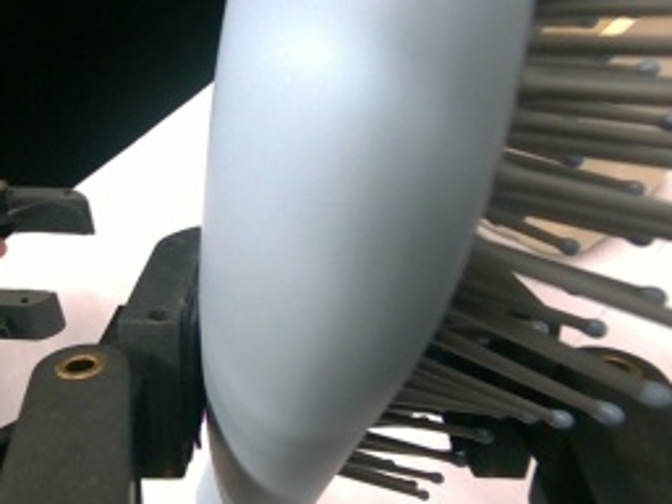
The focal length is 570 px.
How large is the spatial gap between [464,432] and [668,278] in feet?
0.70

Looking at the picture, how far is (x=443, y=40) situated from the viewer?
0.152 ft

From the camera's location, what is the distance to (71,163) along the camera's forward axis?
3.364 ft

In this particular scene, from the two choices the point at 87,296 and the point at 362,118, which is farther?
the point at 87,296

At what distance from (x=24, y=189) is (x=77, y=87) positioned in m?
0.80

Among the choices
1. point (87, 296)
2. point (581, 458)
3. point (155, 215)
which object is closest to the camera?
point (581, 458)

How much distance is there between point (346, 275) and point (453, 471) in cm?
20.2

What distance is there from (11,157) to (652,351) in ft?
3.39

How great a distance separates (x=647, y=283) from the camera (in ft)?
0.85

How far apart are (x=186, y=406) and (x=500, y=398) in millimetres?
43

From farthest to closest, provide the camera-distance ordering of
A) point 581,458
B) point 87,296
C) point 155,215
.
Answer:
point 155,215
point 87,296
point 581,458

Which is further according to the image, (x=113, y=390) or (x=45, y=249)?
(x=45, y=249)

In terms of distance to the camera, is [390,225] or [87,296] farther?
[87,296]

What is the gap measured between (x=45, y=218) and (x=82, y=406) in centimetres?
23.5

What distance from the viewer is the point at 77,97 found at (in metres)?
0.97

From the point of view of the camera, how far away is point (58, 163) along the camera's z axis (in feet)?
3.32

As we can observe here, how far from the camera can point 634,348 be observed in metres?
0.24

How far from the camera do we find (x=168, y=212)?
40.5 cm

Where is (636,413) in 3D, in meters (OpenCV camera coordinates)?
(0.034, 0.019, 0.069)

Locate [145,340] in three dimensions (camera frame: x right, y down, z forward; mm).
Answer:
(-26, 12, 76)

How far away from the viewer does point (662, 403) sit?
0.07 m

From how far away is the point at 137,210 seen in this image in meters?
0.42

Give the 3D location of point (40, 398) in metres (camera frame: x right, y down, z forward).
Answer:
(-0.035, 0.018, 0.064)
